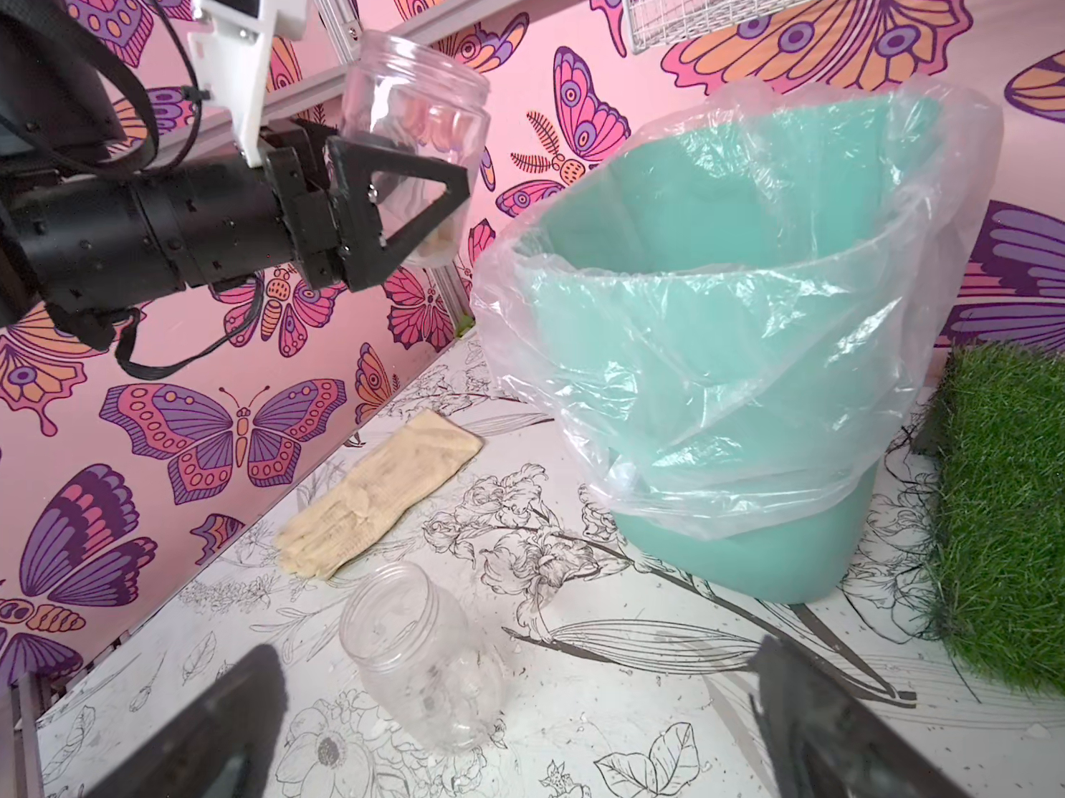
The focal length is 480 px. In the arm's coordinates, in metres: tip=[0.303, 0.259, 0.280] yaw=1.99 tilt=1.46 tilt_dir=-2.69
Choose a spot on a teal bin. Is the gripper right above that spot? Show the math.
Teal bin: at (714, 304)
Going straight down, the gripper lands: below the image
Offset right in the image ≈ 0.082 m
Offset up in the image ≈ 0.142 m
Image right, in the arm's axes = (cos(yaw), sin(yaw)) = (cos(1.99), sin(1.99)) = (-0.407, 0.913)
Image up, in the arm's axes = (-sin(yaw), cos(yaw)) = (-0.913, -0.407)
Move = offset right × image right + offset up × image up = 0.082 × (-0.407, 0.913) + 0.142 × (-0.913, -0.407) = (-0.163, 0.017) m
Goal = tip + move = (0.303, 0.259) + (-0.163, 0.017) = (0.140, 0.276) m
Distance to move = √((-0.163)² + 0.017²) = 0.164 m
Lined up (within 0.02 m)? 0.164 ≥ 0.02, so no
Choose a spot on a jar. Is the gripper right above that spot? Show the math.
Jar: at (432, 671)
Going straight down, the gripper lands: below the image
Offset right in the image ≈ -0.116 m
Offset up in the image ≈ 0.111 m
Image right, in the arm's axes = (cos(yaw), sin(yaw)) = (cos(1.99), sin(1.99)) = (-0.407, 0.913)
Image up, in the arm's axes = (-sin(yaw), cos(yaw)) = (-0.913, -0.407)
Move = offset right × image right + offset up × image up = -0.116 × (-0.407, 0.913) + 0.111 × (-0.913, -0.407) = (-0.054, -0.151) m
Goal = tip + move = (0.303, 0.259) + (-0.054, -0.151) = (0.249, 0.108) m
Distance to move = √((-0.054)² + (-0.151)²) = 0.160 m
Lined up (within 0.02 m)? 0.160 ≥ 0.02, so no
